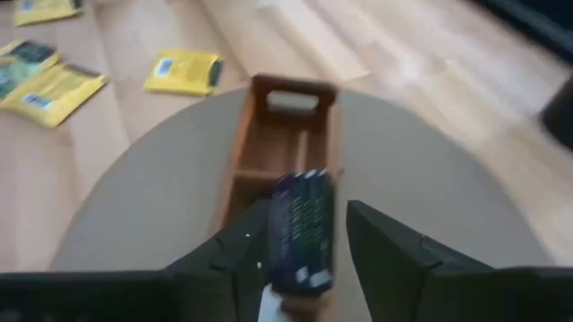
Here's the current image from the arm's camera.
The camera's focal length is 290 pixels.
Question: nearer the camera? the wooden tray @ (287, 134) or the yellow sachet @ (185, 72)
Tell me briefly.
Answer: It's the wooden tray.

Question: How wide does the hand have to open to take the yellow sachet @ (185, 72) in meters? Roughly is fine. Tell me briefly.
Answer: About 0.07 m, judging by the image.

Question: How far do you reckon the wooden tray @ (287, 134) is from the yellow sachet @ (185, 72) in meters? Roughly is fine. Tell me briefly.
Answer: Close to 0.14 m.

